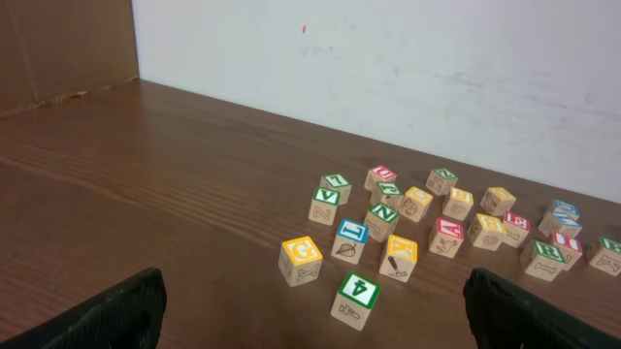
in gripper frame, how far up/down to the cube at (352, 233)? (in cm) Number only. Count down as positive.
12.5
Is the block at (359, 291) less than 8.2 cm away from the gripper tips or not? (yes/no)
No
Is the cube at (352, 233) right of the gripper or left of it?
right
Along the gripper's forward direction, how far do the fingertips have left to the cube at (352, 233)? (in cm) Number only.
19.5
